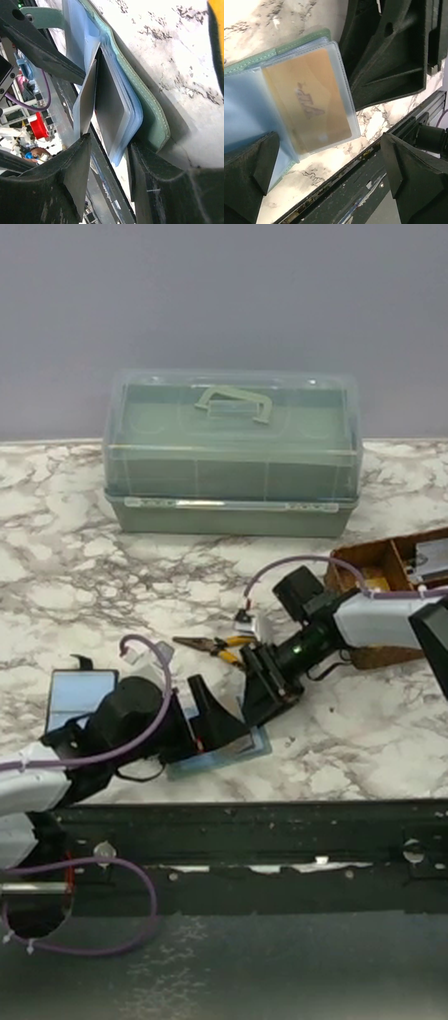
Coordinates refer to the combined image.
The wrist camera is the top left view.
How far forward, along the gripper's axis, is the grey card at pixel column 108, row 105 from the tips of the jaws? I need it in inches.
0.7 in

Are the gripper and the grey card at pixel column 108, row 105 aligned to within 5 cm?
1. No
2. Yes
2

